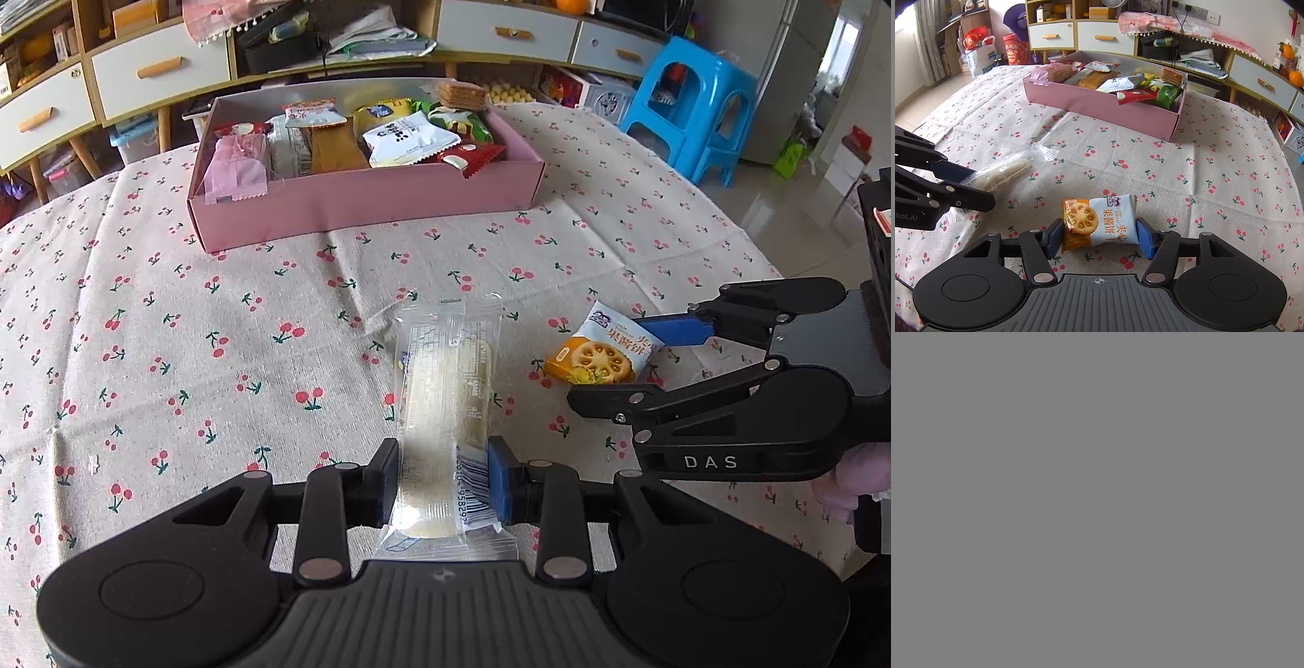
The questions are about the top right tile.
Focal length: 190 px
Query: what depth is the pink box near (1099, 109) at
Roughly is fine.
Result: Somewhere near 26 cm.
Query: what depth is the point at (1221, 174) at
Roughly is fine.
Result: Somewhere near 21 cm.
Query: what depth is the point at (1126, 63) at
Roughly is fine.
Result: Somewhere near 36 cm.
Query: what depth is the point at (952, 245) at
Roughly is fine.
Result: Somewhere near 14 cm.
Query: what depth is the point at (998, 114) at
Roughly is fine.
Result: Somewhere near 28 cm.
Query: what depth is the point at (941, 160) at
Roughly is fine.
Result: Somewhere near 13 cm.
